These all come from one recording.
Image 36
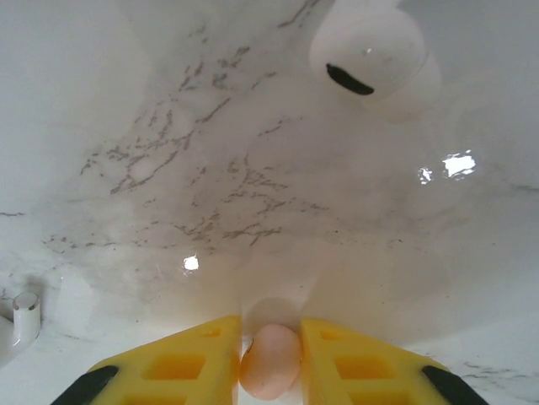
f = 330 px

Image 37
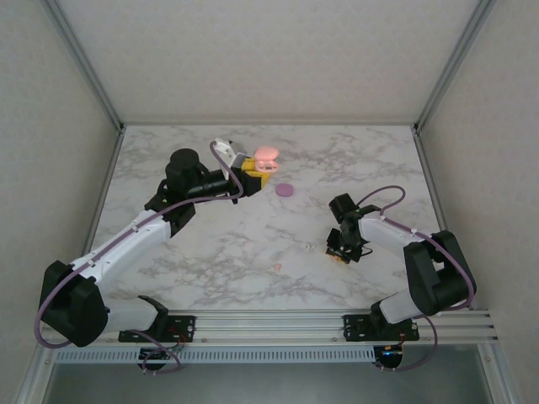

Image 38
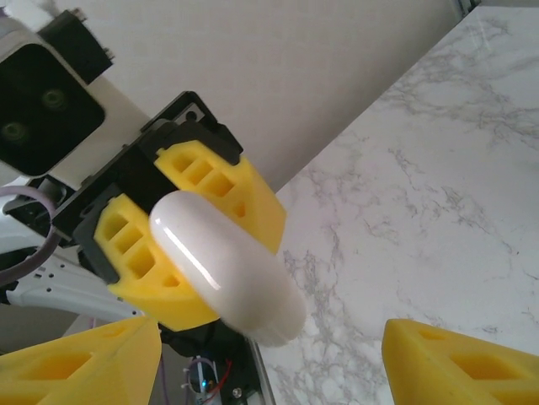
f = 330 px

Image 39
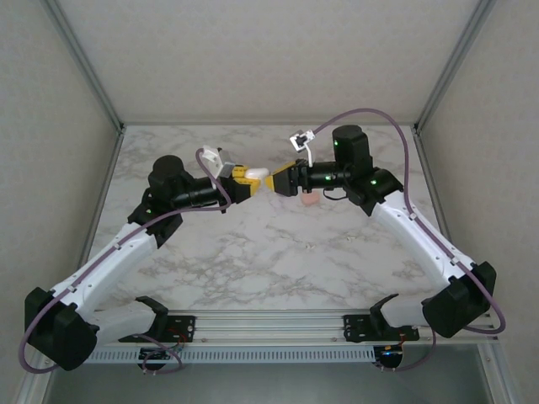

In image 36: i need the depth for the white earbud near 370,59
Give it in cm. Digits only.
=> 5.8
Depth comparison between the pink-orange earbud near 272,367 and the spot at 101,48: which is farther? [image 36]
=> pink-orange earbud near 272,367
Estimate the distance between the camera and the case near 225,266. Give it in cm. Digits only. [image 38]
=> 8.4
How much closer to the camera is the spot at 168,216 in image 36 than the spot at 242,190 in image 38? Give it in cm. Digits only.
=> 4.1
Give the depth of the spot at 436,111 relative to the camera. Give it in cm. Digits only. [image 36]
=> 6.1
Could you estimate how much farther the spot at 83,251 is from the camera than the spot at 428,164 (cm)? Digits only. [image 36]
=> 2.2
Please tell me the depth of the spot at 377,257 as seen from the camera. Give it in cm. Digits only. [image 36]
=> 7.8
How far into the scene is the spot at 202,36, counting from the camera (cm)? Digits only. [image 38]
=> 58.5
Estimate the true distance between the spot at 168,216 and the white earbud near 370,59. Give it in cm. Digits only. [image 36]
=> 5.5
